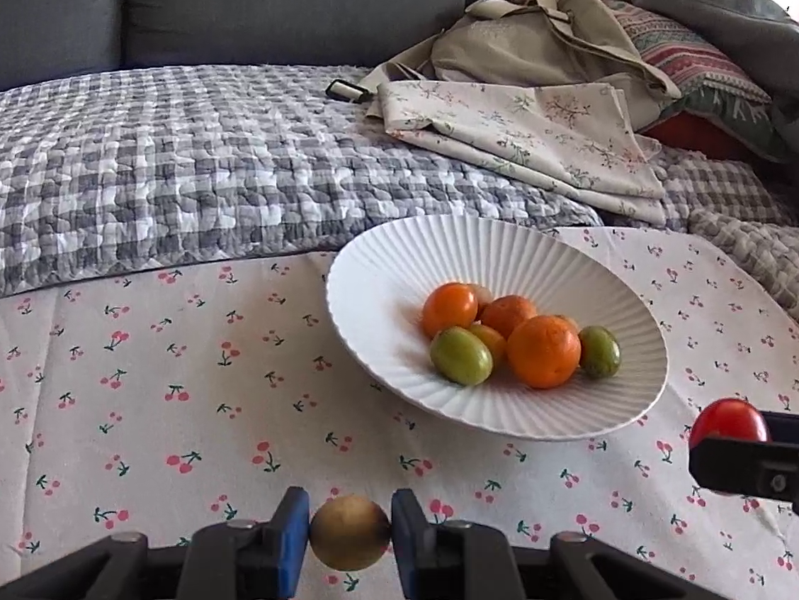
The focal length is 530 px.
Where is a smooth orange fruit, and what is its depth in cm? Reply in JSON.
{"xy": [544, 349], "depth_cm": 27.4}
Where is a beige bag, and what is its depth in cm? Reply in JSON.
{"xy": [564, 38], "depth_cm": 58.9}
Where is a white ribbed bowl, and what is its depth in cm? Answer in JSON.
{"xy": [379, 284], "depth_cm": 32.6}
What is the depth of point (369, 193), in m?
0.402
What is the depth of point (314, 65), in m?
0.729
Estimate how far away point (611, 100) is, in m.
0.516
